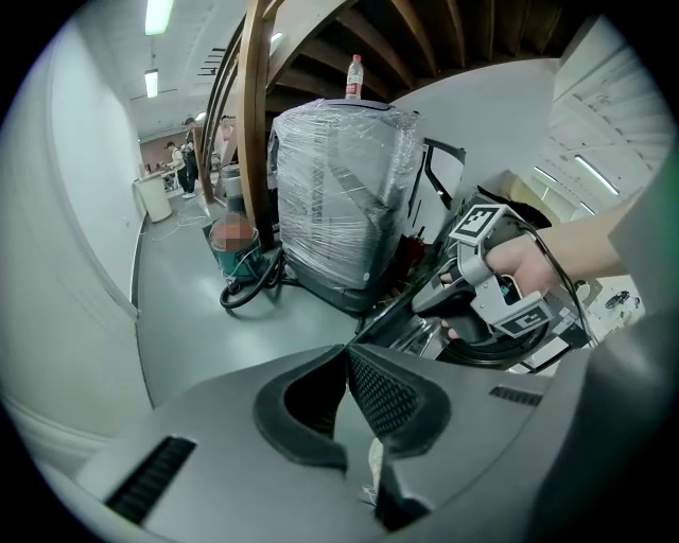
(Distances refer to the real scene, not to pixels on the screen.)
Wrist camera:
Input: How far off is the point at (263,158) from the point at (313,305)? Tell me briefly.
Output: approx 106.9 cm
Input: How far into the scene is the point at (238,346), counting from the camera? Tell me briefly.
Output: 76.4 cm.
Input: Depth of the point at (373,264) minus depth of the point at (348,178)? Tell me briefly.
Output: Roughly 22.0 cm.
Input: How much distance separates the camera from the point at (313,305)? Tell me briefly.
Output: Approximately 103.0 cm.
